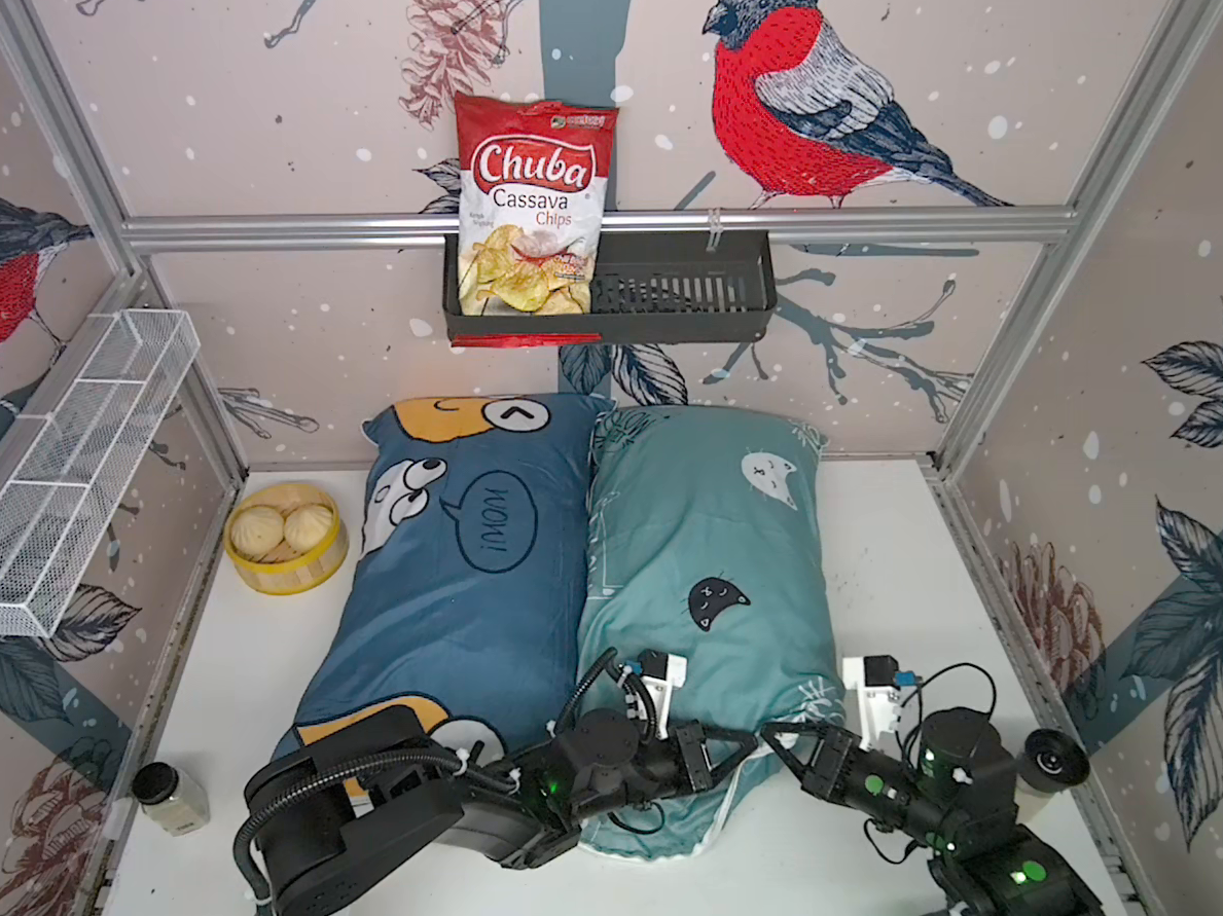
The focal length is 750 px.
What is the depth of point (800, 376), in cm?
116.0
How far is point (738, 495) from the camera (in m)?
0.968
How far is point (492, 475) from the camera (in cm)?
101.2
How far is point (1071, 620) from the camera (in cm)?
98.2
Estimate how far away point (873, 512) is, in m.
1.181
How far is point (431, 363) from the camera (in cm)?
114.1
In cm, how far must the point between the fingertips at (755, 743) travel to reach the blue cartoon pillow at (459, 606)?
36.7
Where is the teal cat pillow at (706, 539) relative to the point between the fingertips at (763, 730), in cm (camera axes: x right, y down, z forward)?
-3.1, -19.5, 13.8
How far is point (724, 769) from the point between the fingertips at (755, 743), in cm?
5.3
